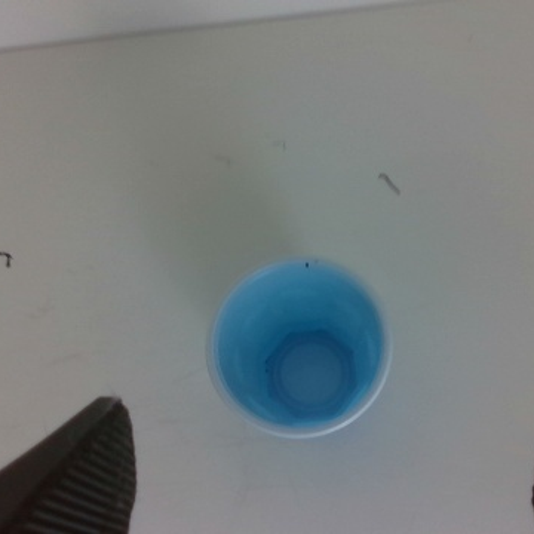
how far to the cup at (301, 349) from the fingertips
Report lengths in cm. Leave out the unit.
Answer: 21.6
